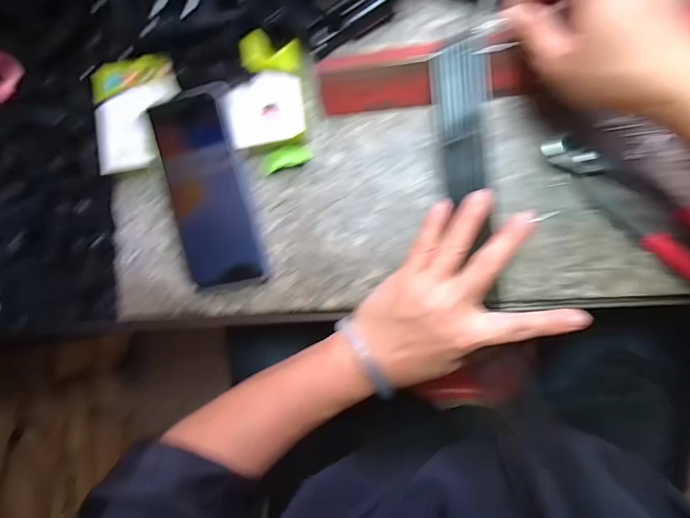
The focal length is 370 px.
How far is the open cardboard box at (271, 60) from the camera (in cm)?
30.6
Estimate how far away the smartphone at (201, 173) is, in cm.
30.7
